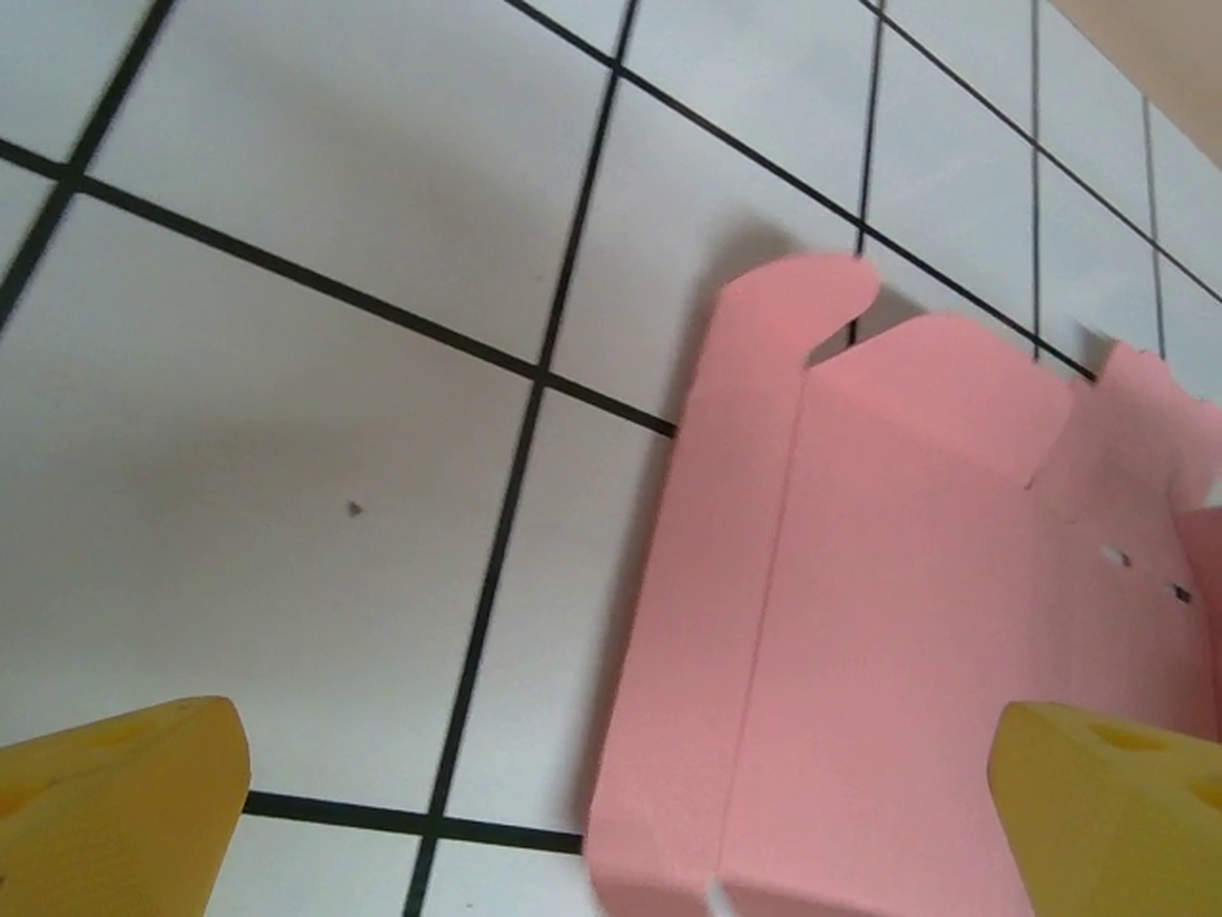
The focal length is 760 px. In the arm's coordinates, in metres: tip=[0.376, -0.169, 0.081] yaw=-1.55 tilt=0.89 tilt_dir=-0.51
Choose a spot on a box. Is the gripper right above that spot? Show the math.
Box: pixel (898, 612)
Spot straight below the gripper: (428, 711)
Error right in the image: about 0.143 m
Error up in the image: about 0.025 m
Image right, in the arm's axes = (cos(yaw), sin(yaw)) = (cos(-1.55), sin(-1.55)) = (0.021, -1.000)
Image up, in the arm's axes = (-sin(yaw), cos(yaw)) = (1.000, 0.021)
Move = error right * image right + error up * image up = 0.143 * (0.021, -1.000) + 0.025 * (1.000, 0.021) = (0.028, -0.142) m
Target = tip + move = (0.376, -0.169) + (0.028, -0.142) = (0.404, -0.311) m
Distance to move = sqrt(0.028^2 + (-0.142)^2) = 0.145 m
Lined up (within 0.02 m)? 0.145 >= 0.02, so no
